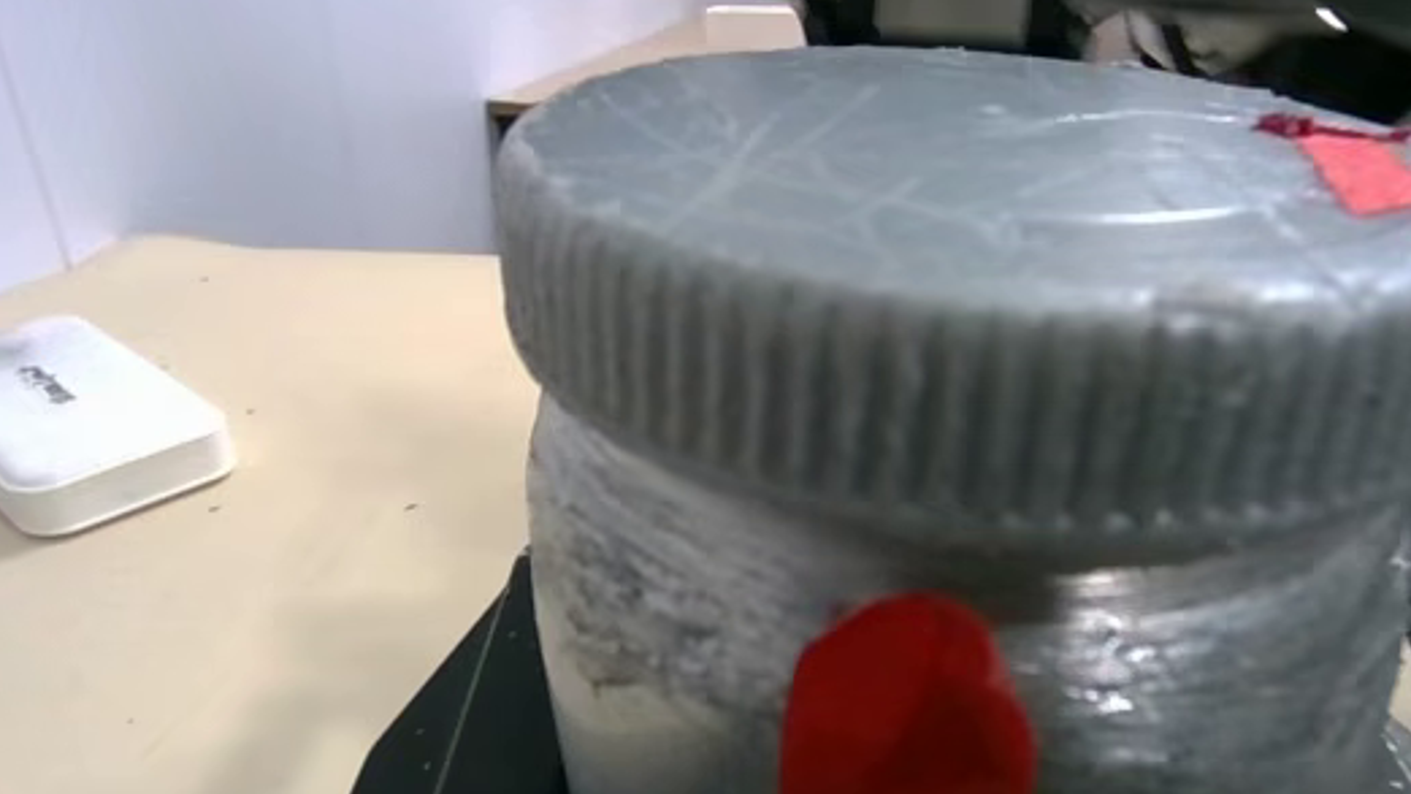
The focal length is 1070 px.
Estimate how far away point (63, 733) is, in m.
0.29
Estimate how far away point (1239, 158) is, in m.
0.06
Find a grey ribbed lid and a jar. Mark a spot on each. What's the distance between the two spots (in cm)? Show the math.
Grey ribbed lid: pixel (946, 383), depth ≈ 5.1 cm
Jar: pixel (1038, 342), depth ≈ 5.0 cm
Difference across the image ≈ 0.5 cm
Depth difference = 5.1 - 5.0 = 0.1 cm
Distance = √(difference across the image² + depth difference²) = √(0.5² + 0.1²) = 0.5 cm
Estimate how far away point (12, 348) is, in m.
0.44
